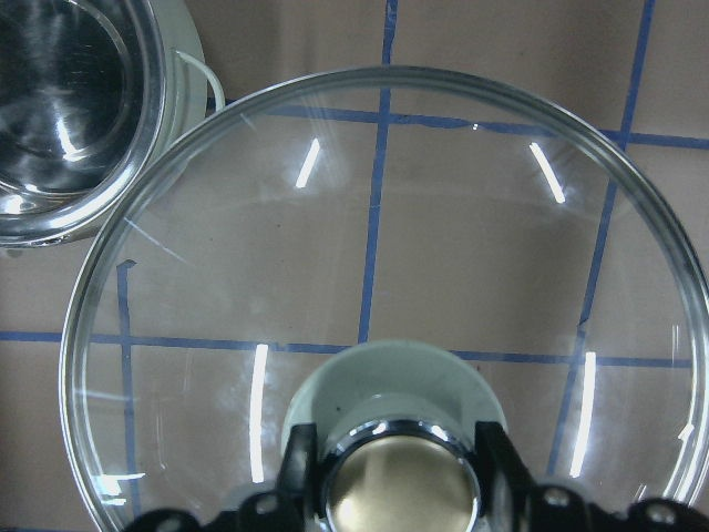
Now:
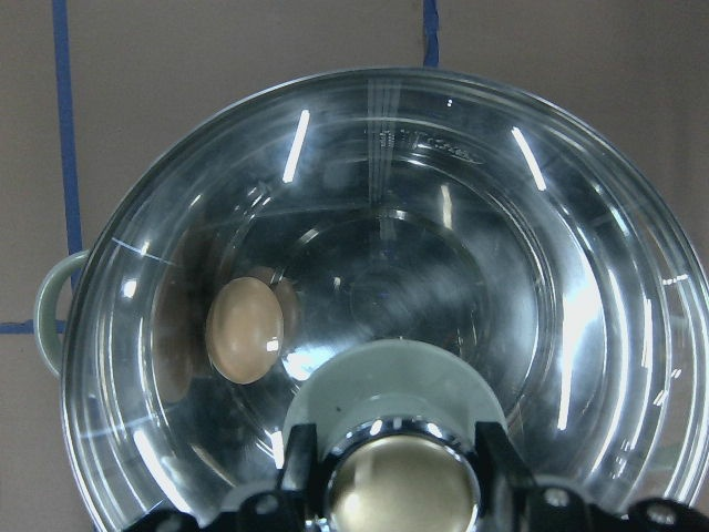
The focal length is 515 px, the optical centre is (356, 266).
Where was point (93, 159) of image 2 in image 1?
out of view
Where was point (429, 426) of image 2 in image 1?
moved
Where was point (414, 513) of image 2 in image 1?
moved
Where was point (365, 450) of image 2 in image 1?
moved
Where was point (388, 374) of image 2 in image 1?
moved
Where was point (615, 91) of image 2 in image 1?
out of view
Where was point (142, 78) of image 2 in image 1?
out of view
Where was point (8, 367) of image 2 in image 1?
out of view
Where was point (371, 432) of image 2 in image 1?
moved
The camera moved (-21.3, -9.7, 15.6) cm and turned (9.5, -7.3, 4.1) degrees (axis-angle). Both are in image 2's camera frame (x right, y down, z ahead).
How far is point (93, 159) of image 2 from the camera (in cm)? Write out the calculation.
Match in image 1: out of view, so can't triangulate
Depth by eye ≈ 34.6 cm
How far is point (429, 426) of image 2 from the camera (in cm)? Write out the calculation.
Match in image 1: it moved, so can't triangulate
Depth by eye ≈ 13.7 cm
